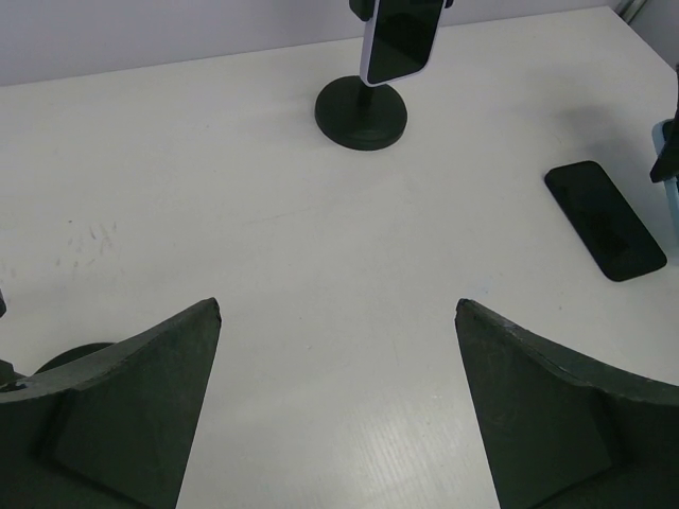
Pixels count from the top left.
I need the depth offset of the spot at <207, 353> relative to the spot at <76, 435>, please.
(A) 13.5 centimetres (B) 6.6 centimetres
-> B
At what distance from the camera does the spot at <159, 157> appear?
(A) 77.8 centimetres (B) 237.5 centimetres (C) 136.0 centimetres (D) 44.6 centimetres
-> D
What's the depth to the spot at <38, 299>?
(A) 35.9 centimetres (B) 22.0 centimetres
-> A
Quick one: depth of the spot at <595, 457>?
(A) 19.2 centimetres (B) 11.4 centimetres (C) 6.8 centimetres
-> C
What depth would a depth sensor at the camera report for the spot at <180, 75>?
(A) 20.1 centimetres (B) 50.7 centimetres (C) 31.9 centimetres
-> B
